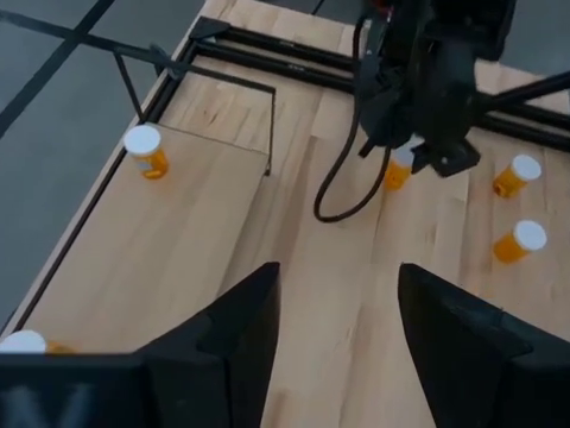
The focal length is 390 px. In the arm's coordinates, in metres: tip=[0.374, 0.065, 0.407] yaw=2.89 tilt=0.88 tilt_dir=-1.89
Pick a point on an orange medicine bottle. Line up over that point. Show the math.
Orange medicine bottle: at (144, 148)
Going straight down, the gripper lands at: (290, 406)
Error right in the picture ≈ -0.196 m
Error up in the picture ≈ 0.278 m
Picture right, in the arm's axes = (cos(yaw), sin(yaw)) = (cos(2.89), sin(2.89)) = (-0.969, 0.249)
Picture up, in the arm's axes = (-sin(yaw), cos(yaw)) = (-0.249, -0.969)
Move = error right * picture right + error up * picture up = -0.196 * (-0.969, 0.249) + 0.278 * (-0.249, -0.969) = (0.121, -0.318) m
Goal = tip + move = (0.374, 0.065) + (0.121, -0.318) = (0.495, -0.253) m
Length of the move = sqrt(0.121^2 + (-0.318)^2) = 0.340 m
Already lined up (within 0.02 m)? 0.340 >= 0.02, so no
